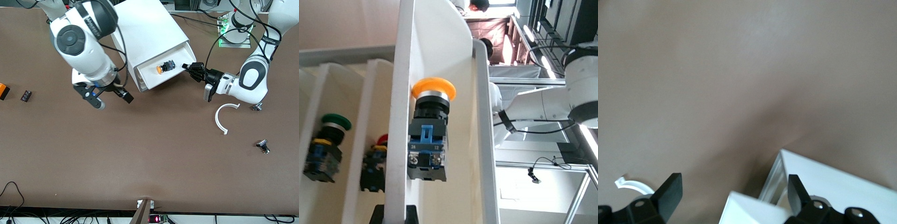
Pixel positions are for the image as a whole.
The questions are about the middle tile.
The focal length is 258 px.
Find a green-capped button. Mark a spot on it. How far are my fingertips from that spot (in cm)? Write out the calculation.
Where the fingertips would meet: pixel (396, 219), depth ≈ 16.4 cm
Green-capped button: pixel (329, 149), depth ≈ 29.1 cm
Ahead = object depth - fingertip depth = 29.1 - 16.4 = 12.7 cm
Right of the fingertips ≈ -8.4 cm
Down from the fingertips ≈ -3.1 cm
Distance = √(ahead² + right² + down²) = √(12.7² + (-8.4)² + (-3.1)²) = 15.5 cm
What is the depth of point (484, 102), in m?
0.263
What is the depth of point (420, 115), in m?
0.199
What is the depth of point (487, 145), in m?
0.243
